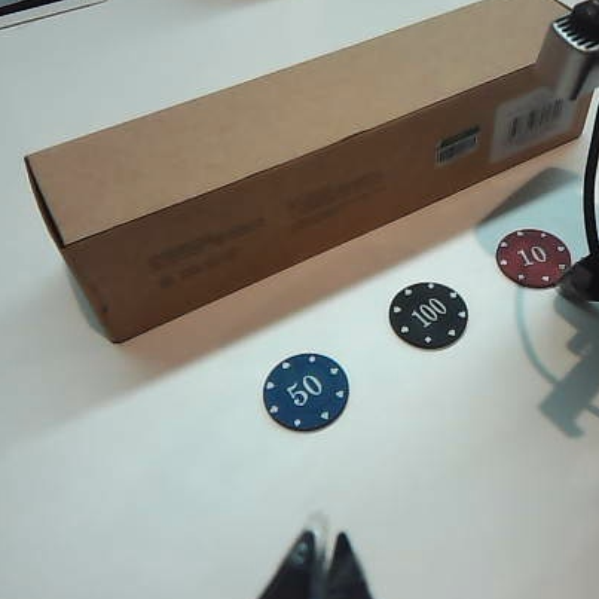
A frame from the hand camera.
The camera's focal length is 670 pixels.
With the gripper as reference, the barcode label at column 534, row 116 sits to the right.
The lateral correction needed for the red chip is to the right.
To line up with the box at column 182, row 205, the gripper must shift left.
